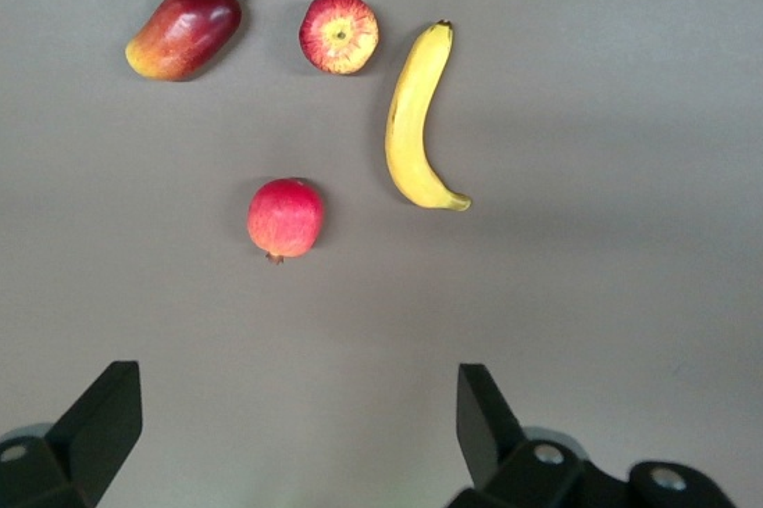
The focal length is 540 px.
[request] Figure out the three-component gripper-frame offset to the banana located at (419, 120). Reply in plain English.
[reply] It needs 3.7 inches right, 3.8 inches up and 14.7 inches forward.
[request] Does the apple located at (341, 34) sit on the left-hand side of the gripper in this picture?
[reply] nope
[request] How far is the apple located at (341, 34) in front of your fingers, counting only the direction they point? Reply in plain English.
[reply] 13.2 inches or so.
